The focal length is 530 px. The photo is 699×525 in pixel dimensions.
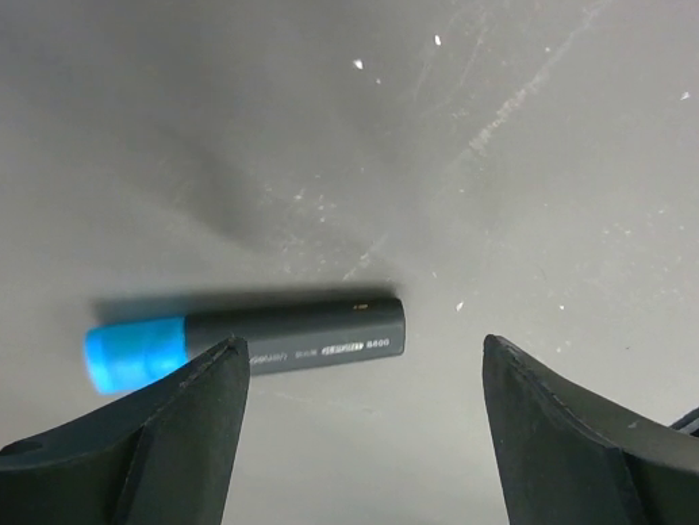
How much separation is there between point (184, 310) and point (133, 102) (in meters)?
0.071

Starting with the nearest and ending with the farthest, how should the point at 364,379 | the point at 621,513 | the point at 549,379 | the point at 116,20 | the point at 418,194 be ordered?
1. the point at 621,513
2. the point at 549,379
3. the point at 116,20
4. the point at 418,194
5. the point at 364,379

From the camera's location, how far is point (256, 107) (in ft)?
0.467

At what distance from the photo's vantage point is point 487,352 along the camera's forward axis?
14.4 centimetres

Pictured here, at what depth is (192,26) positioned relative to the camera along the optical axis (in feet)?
0.426

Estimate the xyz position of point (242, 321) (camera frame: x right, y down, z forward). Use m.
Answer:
(-0.036, 0.020, 0.179)

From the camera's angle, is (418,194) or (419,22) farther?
(418,194)

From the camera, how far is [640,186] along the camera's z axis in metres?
0.167

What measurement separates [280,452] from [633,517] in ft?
0.613

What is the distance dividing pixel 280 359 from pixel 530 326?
0.095 m

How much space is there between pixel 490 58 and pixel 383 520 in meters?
0.232

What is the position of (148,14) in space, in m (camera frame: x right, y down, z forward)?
(-0.048, -0.059, 0.127)

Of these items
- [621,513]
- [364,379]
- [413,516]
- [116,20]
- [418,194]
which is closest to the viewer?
[621,513]

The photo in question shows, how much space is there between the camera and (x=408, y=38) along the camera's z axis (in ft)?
0.446

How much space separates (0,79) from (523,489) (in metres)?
0.156

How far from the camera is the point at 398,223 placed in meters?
0.168

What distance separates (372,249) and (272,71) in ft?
0.207

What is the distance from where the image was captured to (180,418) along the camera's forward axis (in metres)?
0.097

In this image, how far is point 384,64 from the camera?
0.456 ft

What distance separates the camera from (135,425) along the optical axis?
86 mm

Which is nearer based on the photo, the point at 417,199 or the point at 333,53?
the point at 333,53

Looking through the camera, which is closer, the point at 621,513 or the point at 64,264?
the point at 621,513

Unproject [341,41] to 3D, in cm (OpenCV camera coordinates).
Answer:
(-0.2, -5.6, 13.5)
